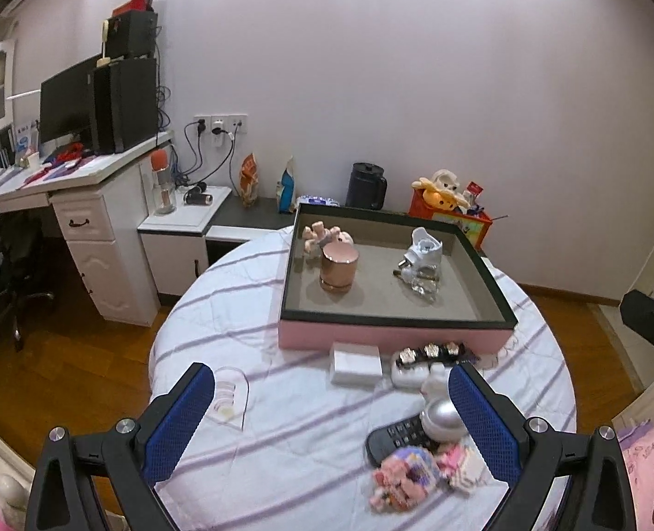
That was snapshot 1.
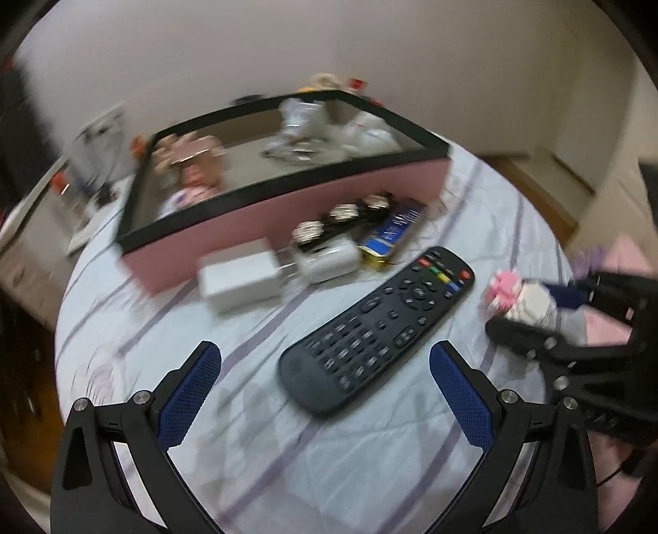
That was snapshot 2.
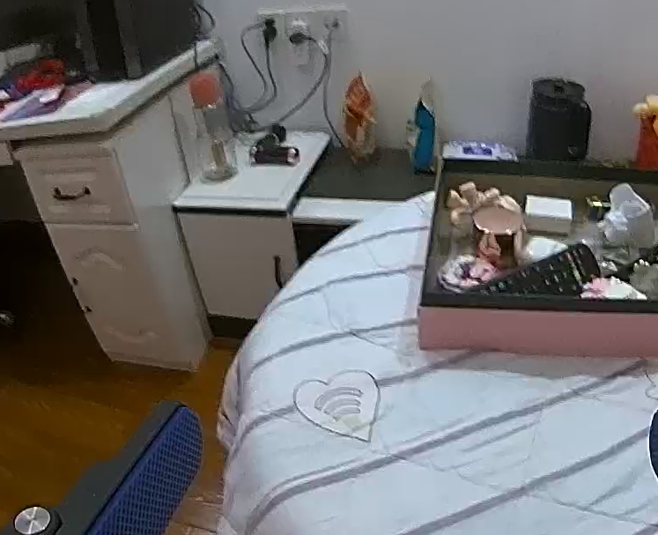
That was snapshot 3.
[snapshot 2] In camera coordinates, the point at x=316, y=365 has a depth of 12.6 centimeters.
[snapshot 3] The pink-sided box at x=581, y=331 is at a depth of 38.7 centimeters.
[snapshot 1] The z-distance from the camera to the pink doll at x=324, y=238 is 39.1 centimeters.
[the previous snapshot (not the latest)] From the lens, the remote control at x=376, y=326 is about 13.9 centimeters away.
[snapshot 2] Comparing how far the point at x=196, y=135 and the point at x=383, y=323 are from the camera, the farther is the point at x=196, y=135.
